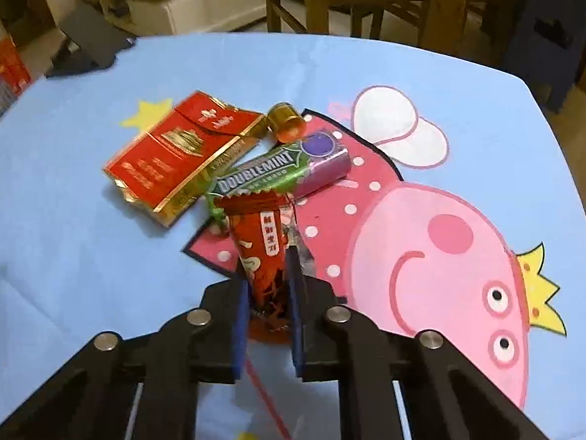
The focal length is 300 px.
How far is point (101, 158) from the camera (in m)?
0.212
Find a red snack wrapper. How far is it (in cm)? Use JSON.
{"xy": [261, 237], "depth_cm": 11.1}
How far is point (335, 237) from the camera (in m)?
0.151
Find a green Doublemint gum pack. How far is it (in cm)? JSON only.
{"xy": [275, 168], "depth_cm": 16.5}
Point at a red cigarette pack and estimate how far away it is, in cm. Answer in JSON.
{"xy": [182, 153], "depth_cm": 18.4}
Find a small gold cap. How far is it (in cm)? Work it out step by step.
Location: (285, 118)
Edge pixels: (270, 130), (300, 115)
Span in pixels = sqrt((300 - 270)^2 + (130 - 115)^2) = 34 px
Physical span: about 2.2 cm
Depth = focal length * physical span / span in pixels = 300 * 2.2 / 34 = 19.4 cm
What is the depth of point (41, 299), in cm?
14.1
